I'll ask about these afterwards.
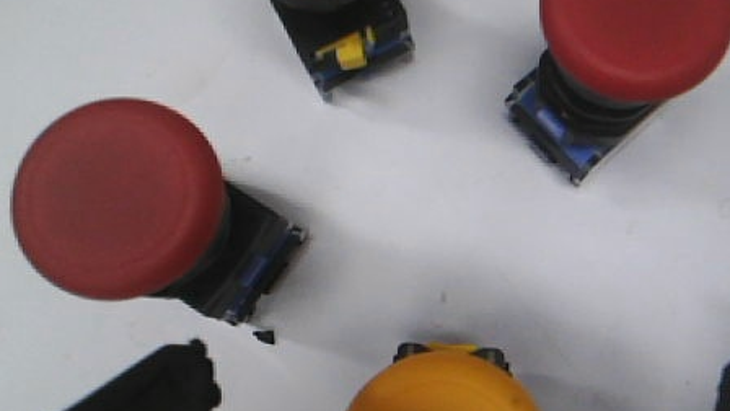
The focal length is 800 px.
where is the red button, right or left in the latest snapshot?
left
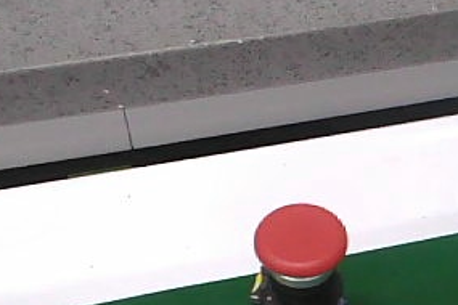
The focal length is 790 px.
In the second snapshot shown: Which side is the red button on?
right
